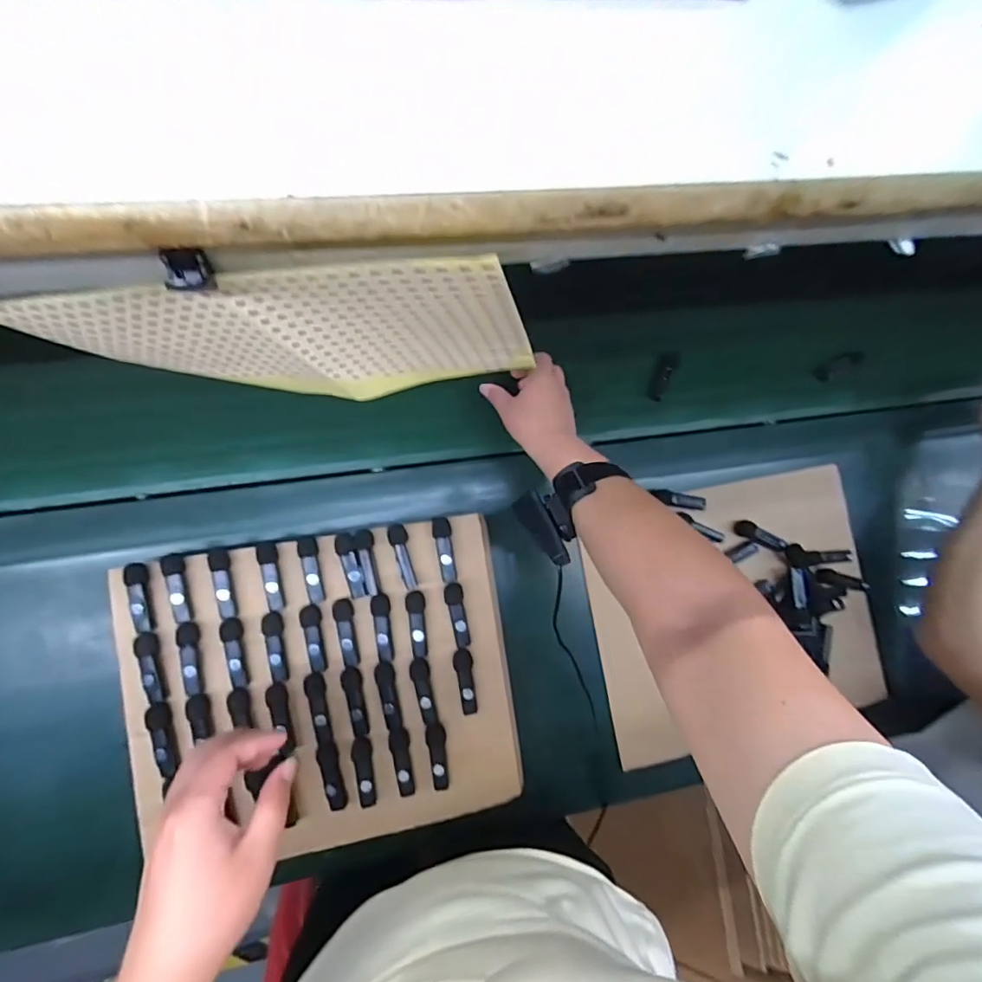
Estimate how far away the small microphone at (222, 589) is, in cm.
48.9
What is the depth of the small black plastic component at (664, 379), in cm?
63.5
